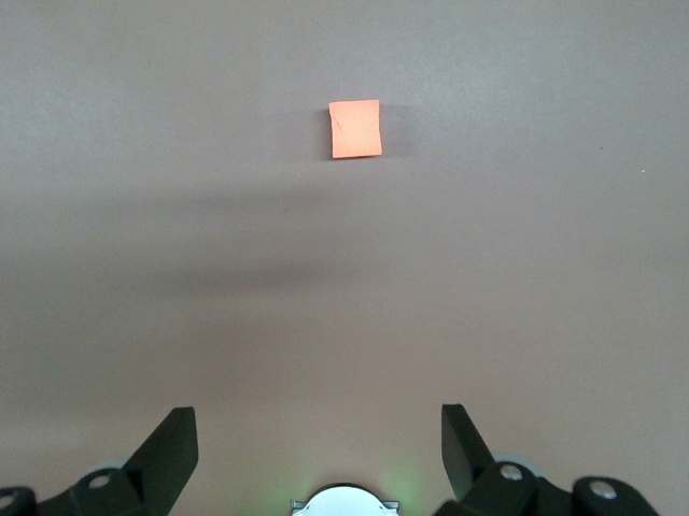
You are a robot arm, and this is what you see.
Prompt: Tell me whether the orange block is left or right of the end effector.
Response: Right.

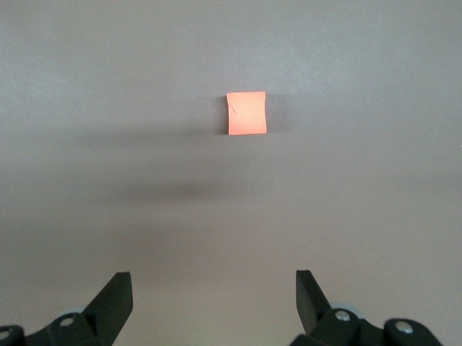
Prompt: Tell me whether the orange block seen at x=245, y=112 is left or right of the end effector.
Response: Right.

